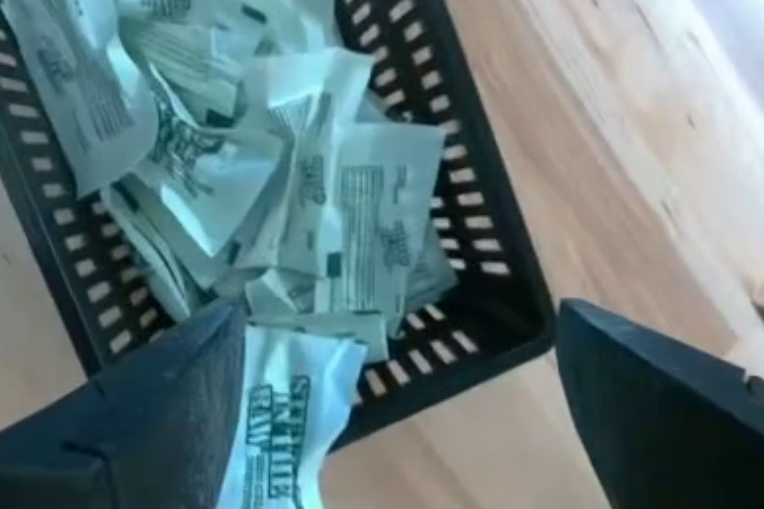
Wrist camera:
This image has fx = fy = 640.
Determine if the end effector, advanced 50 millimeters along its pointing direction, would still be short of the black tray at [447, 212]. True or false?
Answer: true
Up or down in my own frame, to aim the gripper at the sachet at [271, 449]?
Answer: down
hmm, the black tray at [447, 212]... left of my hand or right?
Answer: right
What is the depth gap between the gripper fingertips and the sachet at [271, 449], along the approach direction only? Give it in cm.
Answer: 2.7
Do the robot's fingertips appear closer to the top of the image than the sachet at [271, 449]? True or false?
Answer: true
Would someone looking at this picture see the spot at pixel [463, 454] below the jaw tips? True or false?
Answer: true
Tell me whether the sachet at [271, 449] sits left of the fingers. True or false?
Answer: true
